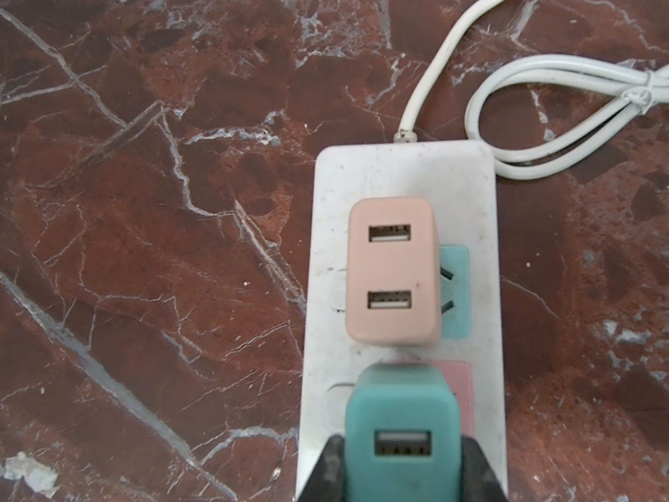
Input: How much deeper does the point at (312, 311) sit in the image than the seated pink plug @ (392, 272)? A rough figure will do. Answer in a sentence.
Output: With the seated pink plug @ (392, 272) set to zero depth, the point at (312, 311) sits at 0.05 meters.
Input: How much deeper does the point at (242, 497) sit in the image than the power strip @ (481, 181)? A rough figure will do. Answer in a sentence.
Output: With the power strip @ (481, 181) set to zero depth, the point at (242, 497) sits at 0.04 meters.
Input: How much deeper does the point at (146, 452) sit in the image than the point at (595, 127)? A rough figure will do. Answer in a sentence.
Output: With the point at (595, 127) set to zero depth, the point at (146, 452) sits at 0.04 meters.
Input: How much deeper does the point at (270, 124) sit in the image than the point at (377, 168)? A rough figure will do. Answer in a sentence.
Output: With the point at (377, 168) set to zero depth, the point at (270, 124) sits at 0.06 meters.
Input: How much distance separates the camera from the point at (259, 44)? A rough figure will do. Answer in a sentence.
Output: Judging by eye, the point at (259, 44) is 0.23 meters from the camera.
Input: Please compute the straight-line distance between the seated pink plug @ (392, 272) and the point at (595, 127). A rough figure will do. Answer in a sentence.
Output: The distance from the seated pink plug @ (392, 272) to the point at (595, 127) is 0.14 meters.
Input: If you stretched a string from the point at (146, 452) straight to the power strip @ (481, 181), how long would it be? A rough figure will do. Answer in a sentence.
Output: The distance of the point at (146, 452) from the power strip @ (481, 181) is about 0.20 meters.
